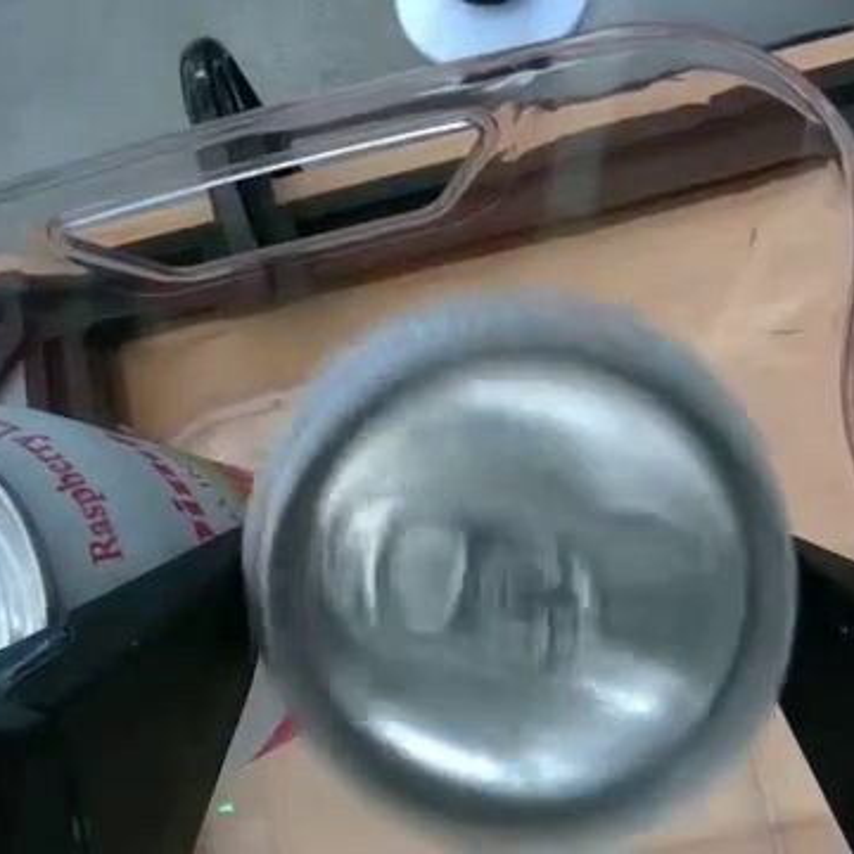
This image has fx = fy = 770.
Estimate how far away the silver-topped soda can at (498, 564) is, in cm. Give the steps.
Physical size: about 6.2 cm
Endpoints: (247, 564), (795, 564)
Size in the image = 795 - 247 = 548 px
Depth = focal length * physical size / size in the image = 770 * 6.2 / 548 = 8.7 cm
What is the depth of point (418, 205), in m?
0.219
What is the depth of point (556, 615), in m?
0.083
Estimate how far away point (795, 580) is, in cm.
8.5
